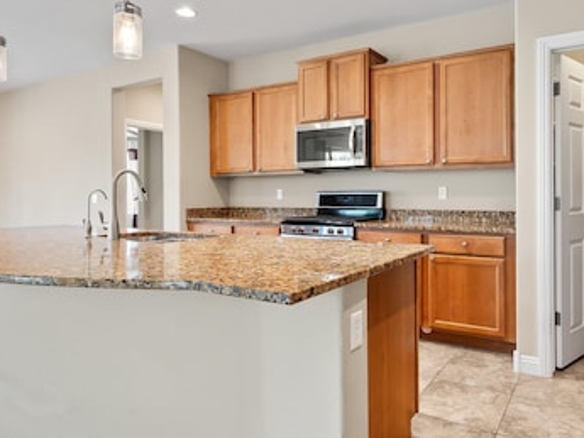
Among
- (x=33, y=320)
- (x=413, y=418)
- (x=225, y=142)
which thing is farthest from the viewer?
(x=225, y=142)

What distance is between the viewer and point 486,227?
3.19 metres

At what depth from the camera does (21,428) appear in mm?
1988

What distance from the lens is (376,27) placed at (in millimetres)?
4133

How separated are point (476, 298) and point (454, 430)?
1.20m

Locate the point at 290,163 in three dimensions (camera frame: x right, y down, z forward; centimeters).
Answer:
(1, -57, 459)

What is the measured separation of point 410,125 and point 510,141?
84 cm

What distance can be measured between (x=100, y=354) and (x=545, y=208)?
2459mm

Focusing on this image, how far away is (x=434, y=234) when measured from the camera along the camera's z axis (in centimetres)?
330

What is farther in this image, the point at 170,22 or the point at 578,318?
the point at 170,22

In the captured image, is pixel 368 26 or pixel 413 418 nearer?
pixel 413 418

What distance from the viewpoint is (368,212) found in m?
4.23

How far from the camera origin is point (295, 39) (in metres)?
4.52

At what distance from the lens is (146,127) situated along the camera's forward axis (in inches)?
252

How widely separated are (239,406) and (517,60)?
254 centimetres

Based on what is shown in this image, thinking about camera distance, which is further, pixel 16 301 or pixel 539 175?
pixel 539 175

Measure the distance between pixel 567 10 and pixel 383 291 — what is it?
214 cm

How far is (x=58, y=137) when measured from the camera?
6320 mm

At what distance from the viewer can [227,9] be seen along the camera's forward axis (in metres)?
3.81

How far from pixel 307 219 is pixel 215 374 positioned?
2619mm

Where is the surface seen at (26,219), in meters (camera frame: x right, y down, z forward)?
(-3.70, -0.02, 6.90)

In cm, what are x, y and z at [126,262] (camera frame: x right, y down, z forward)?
(-56, 15, 166)

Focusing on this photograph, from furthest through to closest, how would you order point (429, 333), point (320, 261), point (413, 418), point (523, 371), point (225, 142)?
point (225, 142), point (429, 333), point (523, 371), point (413, 418), point (320, 261)
